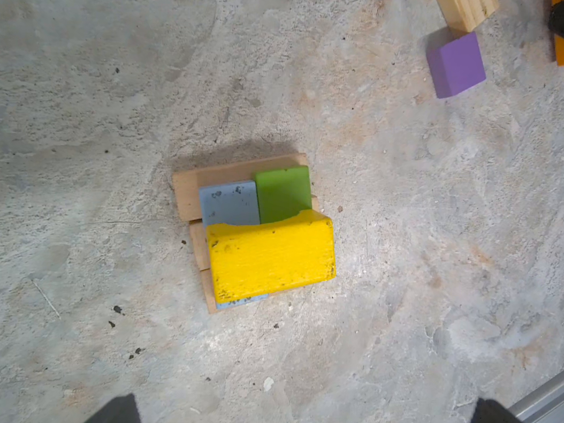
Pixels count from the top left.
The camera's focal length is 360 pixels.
Prompt: Should the gripper move to the right or to the left in order to line up with the purple cube near [457, 66]?
Response: right

Prompt: Along the image's horizontal axis, which side of the tan block near [468, 1] do the jaws fall on?
Response: left

Prompt: I need the image direction: is the tan block near [468, 1] up or down from the purple cube near [457, 66] in this shot?
Response: up

